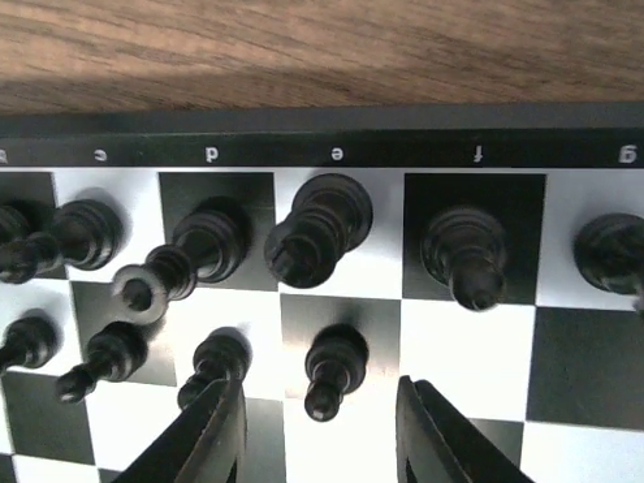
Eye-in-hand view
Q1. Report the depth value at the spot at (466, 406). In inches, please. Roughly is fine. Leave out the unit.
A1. 5

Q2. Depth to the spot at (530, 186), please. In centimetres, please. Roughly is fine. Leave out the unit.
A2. 11

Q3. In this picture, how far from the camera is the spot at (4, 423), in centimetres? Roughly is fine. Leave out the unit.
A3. 17

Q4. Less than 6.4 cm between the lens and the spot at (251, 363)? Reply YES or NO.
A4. NO

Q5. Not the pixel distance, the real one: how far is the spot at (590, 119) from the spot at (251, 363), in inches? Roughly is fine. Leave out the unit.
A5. 4

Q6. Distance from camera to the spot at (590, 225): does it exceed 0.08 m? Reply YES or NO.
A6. YES

